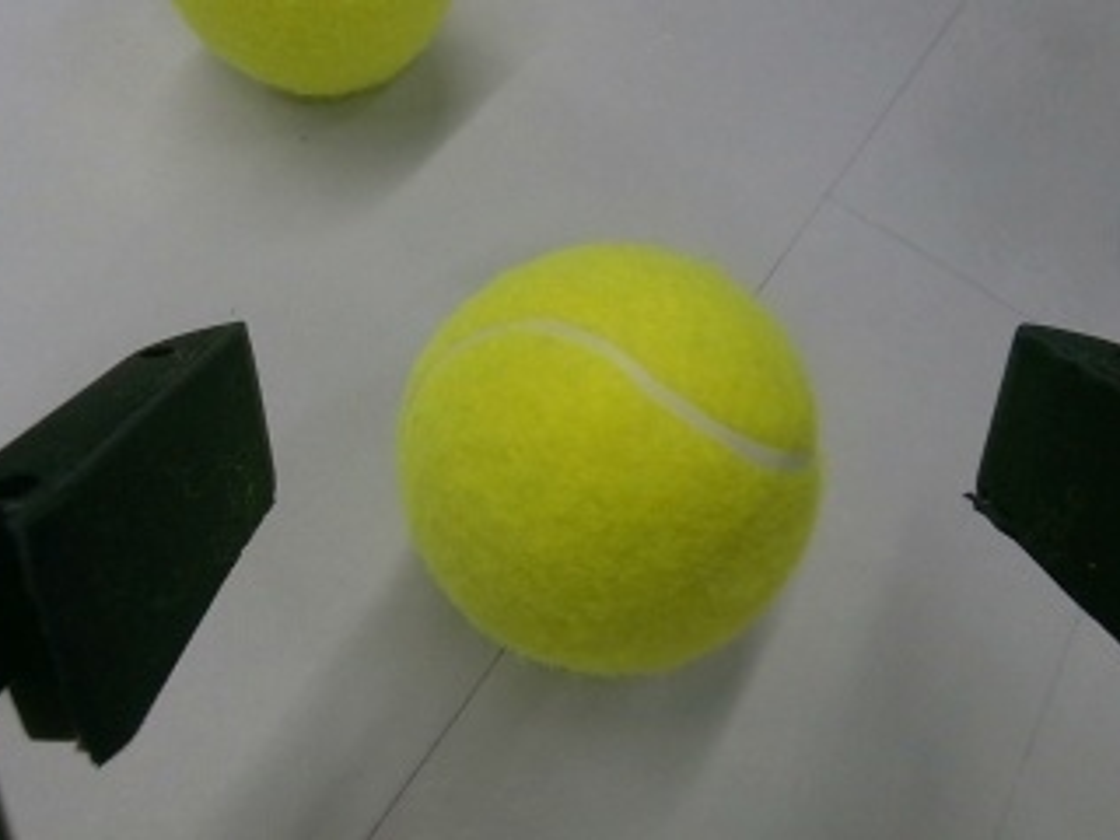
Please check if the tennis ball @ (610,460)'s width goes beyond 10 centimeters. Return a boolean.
False
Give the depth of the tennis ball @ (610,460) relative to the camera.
9.1 centimeters from the camera.
